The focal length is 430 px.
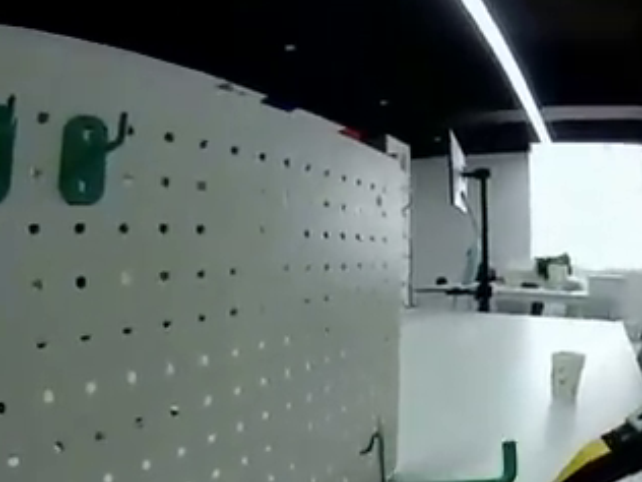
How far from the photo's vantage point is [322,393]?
1.128 ft

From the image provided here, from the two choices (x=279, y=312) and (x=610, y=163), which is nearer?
(x=279, y=312)

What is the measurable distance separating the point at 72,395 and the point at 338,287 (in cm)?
23.9

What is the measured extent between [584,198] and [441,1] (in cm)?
320.9

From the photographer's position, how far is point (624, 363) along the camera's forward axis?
88.3 centimetres

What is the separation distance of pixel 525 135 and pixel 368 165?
5.511m

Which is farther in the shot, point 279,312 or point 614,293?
point 614,293

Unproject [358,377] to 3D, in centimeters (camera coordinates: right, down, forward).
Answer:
(3.5, 12.8, 39.2)

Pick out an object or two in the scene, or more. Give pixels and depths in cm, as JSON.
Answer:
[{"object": "white pegboard", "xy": [80, 428], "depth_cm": 17.5}, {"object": "paper cup", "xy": [567, 367], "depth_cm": 68.5}]

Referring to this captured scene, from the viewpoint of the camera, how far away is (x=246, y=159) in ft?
0.926

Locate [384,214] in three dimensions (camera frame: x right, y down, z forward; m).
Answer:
(0.065, -0.028, 0.442)

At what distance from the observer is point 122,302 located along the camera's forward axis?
0.206 meters

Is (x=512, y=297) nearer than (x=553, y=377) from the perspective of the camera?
No

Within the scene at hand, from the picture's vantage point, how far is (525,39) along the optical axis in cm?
311.1

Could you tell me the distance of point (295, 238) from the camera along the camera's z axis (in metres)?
0.323

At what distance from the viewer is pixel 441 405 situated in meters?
0.705

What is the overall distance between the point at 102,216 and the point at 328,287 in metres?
0.203

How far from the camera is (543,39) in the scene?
3.049 metres
